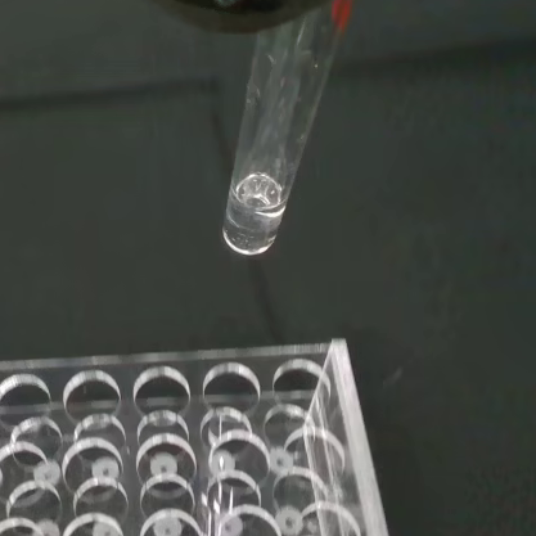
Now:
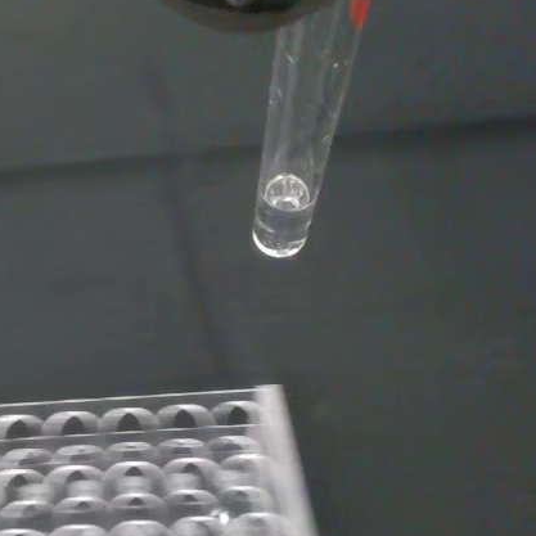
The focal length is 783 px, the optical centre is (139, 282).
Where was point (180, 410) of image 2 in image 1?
[227, 373]
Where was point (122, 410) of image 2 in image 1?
[155, 372]
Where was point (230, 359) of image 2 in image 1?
[288, 314]
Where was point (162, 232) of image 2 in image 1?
[204, 164]
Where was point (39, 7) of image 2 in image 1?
out of view
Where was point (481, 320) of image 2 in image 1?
out of view
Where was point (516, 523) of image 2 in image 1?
out of view
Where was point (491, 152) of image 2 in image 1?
out of view
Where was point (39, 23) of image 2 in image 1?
out of view
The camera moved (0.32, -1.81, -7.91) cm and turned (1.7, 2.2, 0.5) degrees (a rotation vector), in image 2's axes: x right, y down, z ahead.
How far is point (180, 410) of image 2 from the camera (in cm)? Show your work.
Match in image 1: (227, 373)
Lens distortion: small
Without the rotation = (227, 373) rotated by (-1.7, -2.2, -0.5) degrees = (198, 396)
Parallax in x = 198 - 180 = 18 px
Pixels from centre = 198 - 139 = 59 px
Depth = (focal length * move right - pixels from centre * move ahead) / parallax = (783 * 0.32 - 59 * (-7.91)) / 18 = (250.56 - (-466.69)) / 18 = 717.25 / 18 = 39.8 cm
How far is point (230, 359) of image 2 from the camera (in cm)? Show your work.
Match in image 1: (288, 314)
Lens distortion: small
Without the rotation = (288, 314) rotated by (-1.7, -2.2, -0.5) degrees = (258, 336)
Parallax in x = 258 - 230 = 28 px
Pixels from centre = 258 - 139 = 119 px
Depth = (focal length * move right - pixels from centre * move ahead) / parallax = (783 * 0.32 - 119 * (-7.91)) / 28 = (250.56 - (-941.29)) / 28 = 1191.85 / 28 = 42.6 cm
